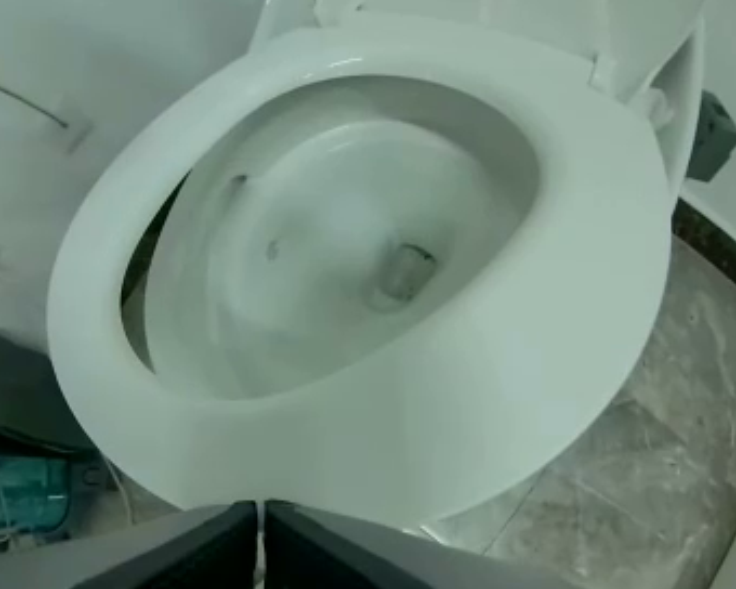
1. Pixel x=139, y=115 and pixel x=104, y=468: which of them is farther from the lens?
Pixel x=139, y=115
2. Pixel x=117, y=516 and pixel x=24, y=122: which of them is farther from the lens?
Pixel x=117, y=516
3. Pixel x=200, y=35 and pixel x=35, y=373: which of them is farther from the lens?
Pixel x=200, y=35
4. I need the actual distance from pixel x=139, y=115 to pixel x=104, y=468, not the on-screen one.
About 811 mm
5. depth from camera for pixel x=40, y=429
About 368 mm
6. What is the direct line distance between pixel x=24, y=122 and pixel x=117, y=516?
About 839 mm
